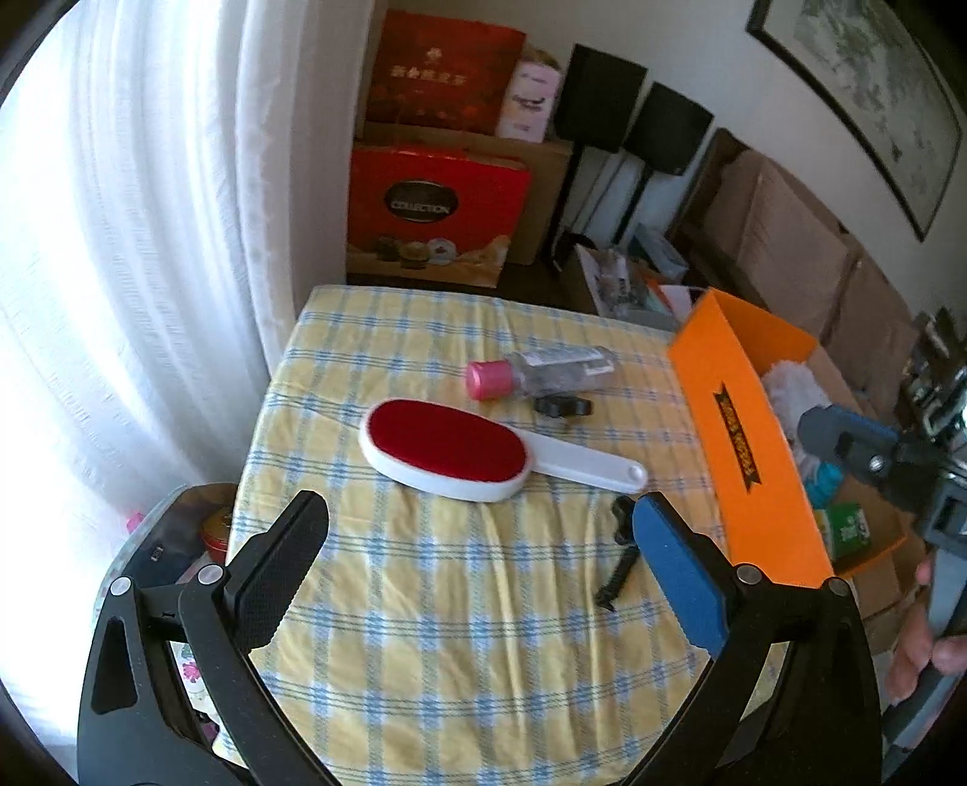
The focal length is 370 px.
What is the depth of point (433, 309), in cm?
33.0
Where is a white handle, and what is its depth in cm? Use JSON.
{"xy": [588, 464], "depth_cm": 24.3}
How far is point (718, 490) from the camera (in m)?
0.264
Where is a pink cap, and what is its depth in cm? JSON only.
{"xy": [489, 380], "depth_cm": 25.6}
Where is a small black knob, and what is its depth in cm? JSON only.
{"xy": [565, 407], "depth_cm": 25.8}
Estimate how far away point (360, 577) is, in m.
0.182
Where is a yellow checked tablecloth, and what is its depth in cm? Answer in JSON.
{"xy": [422, 634], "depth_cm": 16.8}
